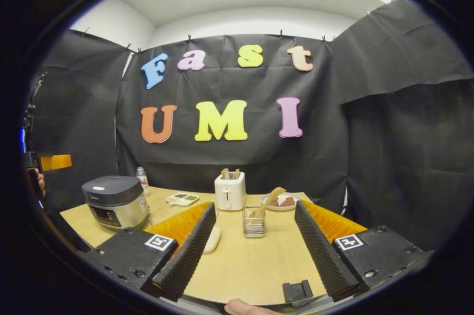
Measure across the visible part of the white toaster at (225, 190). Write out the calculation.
Actual span ≈ 14.3 cm
Endpoints: (214, 190), (246, 190)
Span in pixels = 246 - 214 = 32 px
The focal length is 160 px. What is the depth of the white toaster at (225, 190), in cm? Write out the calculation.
Distance from the camera = focal length · actual span / span in pixels = 160 · 14.3 / 32 = 71.5 cm
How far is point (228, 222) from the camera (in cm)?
55.9
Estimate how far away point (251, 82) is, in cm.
106.3
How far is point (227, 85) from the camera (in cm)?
105.7
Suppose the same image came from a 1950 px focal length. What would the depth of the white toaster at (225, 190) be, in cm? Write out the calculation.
Distance from the camera = focal length · actual span / span in pixels = 1950 · 14.3 / 32 = 871.4 cm
